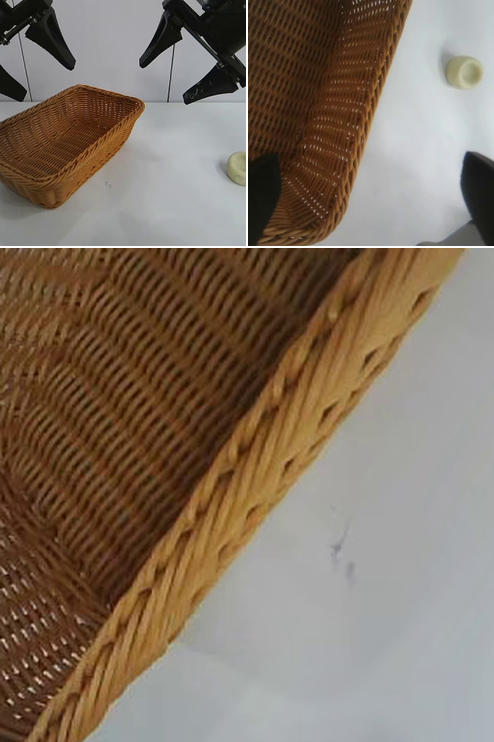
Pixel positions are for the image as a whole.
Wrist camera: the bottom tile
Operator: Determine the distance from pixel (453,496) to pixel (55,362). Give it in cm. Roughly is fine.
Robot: 18 cm
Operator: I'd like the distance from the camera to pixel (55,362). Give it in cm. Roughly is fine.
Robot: Approximately 38 cm.
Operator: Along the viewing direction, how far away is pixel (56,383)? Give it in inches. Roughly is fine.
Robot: 15 in or so.
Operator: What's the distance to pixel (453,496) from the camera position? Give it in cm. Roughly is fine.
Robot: 28 cm, roughly.
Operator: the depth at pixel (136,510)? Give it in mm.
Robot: Approximately 352 mm.
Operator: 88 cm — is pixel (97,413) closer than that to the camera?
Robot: Yes
